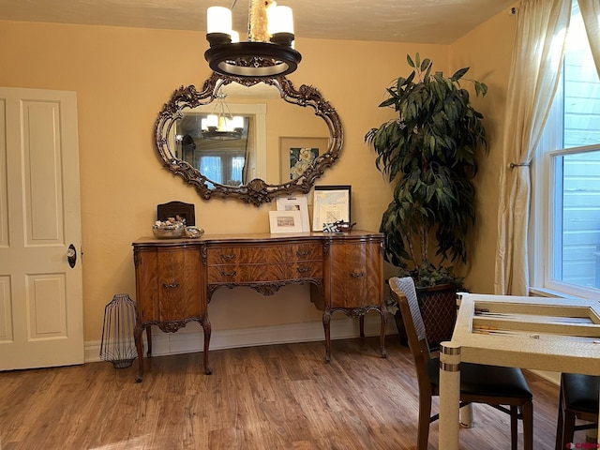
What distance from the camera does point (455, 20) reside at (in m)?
3.53

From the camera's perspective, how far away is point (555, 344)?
1474 mm

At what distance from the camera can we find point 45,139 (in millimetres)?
3336

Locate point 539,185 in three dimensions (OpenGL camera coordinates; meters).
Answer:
(1.66, 0.28, -3.07)

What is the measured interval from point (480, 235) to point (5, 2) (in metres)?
3.99

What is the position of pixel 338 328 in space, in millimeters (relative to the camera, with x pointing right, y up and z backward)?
(352, -936, -4012)

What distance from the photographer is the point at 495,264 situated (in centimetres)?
328

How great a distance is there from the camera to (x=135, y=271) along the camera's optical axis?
327cm

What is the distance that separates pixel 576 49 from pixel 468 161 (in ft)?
3.46

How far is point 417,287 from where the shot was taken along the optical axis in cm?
354

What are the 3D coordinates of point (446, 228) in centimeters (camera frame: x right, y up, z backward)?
(125, -3, -379)

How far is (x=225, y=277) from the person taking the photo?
10.8ft

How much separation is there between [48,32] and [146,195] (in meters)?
1.44

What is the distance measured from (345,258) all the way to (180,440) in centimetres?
171

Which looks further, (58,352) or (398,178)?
(398,178)

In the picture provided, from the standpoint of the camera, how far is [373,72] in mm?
4000

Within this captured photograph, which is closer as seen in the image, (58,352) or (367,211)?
(58,352)

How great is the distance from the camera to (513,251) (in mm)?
3102

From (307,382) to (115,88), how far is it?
106 inches

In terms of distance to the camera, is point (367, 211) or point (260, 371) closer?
point (260, 371)

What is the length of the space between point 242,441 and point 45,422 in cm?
119
